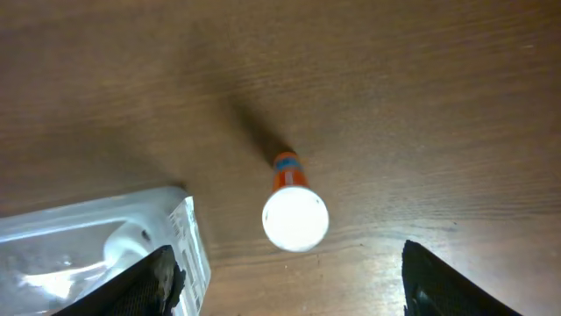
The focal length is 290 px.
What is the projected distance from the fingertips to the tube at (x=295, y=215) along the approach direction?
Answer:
Around 4.9 cm forward.
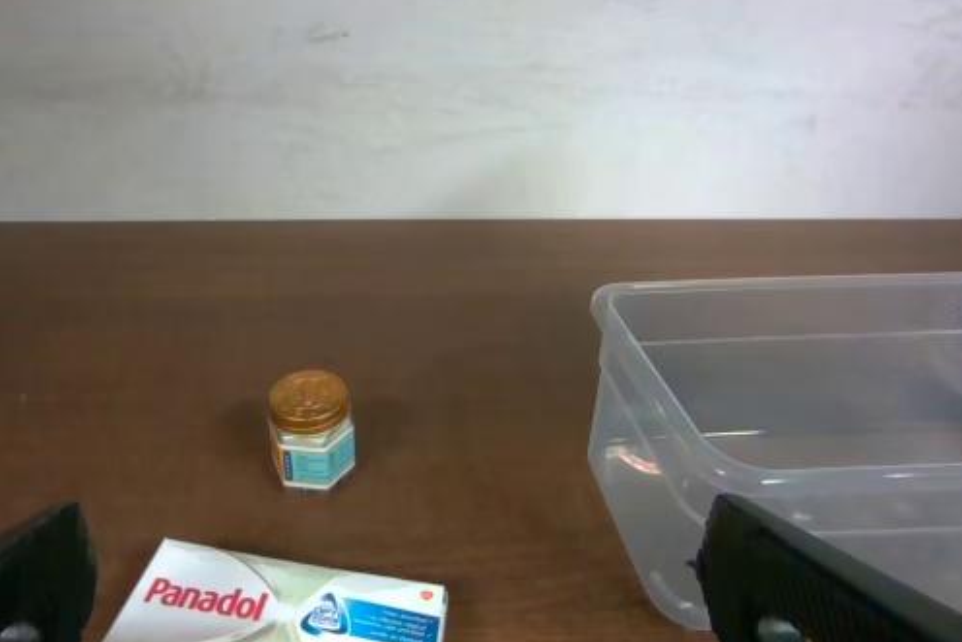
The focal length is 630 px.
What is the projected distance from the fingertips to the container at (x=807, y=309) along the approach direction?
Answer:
Around 22.3 cm forward.
